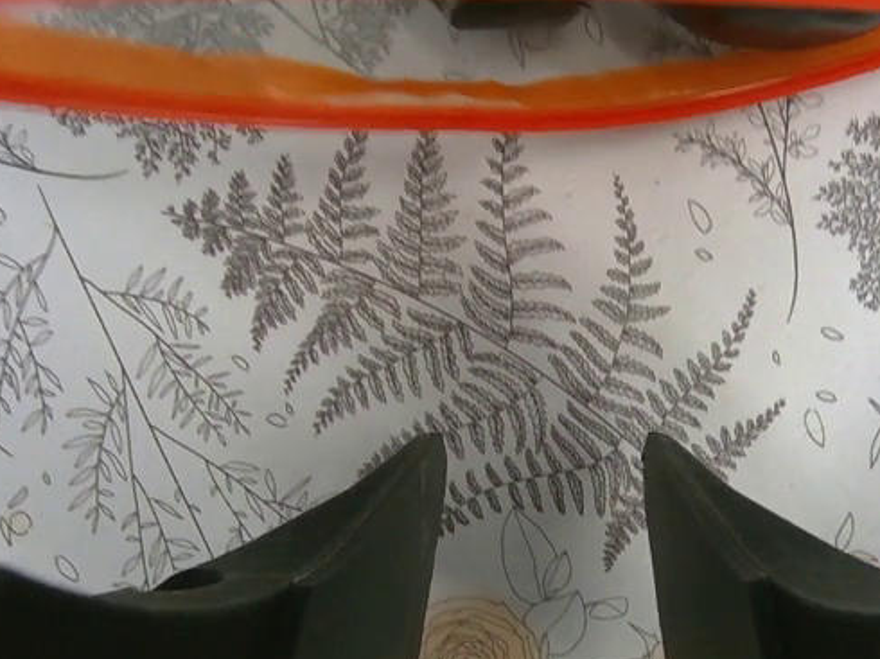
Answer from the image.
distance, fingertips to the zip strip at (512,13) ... 10.2 cm
